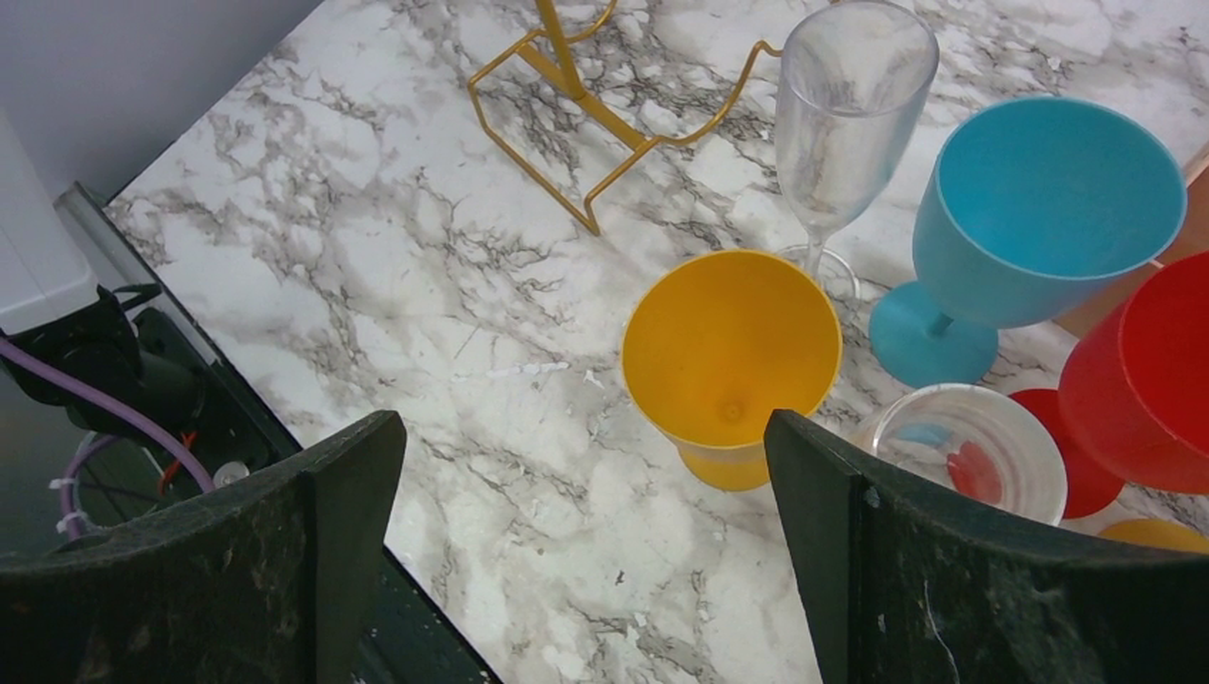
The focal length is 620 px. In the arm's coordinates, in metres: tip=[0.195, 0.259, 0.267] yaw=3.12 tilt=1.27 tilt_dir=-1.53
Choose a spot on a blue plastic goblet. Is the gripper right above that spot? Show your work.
Blue plastic goblet: at (1055, 195)
Spot straight below the gripper: (682, 531)
Offset right in the picture ≈ 0.186 m
Offset up in the picture ≈ 0.127 m
Picture right, in the arm's axes = (cos(yaw), sin(yaw)) = (cos(3.12), sin(3.12)) = (-1.000, 0.022)
Picture up, in the arm's axes = (-sin(yaw), cos(yaw)) = (-0.022, -1.000)
Move = offset right × picture right + offset up × picture up = 0.186 × (-1.000, 0.022) + 0.127 × (-0.022, -1.000) = (-0.189, -0.123) m
New position = tip + move = (0.195, 0.259) + (-0.189, -0.123) = (0.006, 0.136) m
Distance to move = √((-0.189)² + (-0.123)²) = 0.225 m
Lined up (within 0.02 m)? 0.225 ≥ 0.02, so no
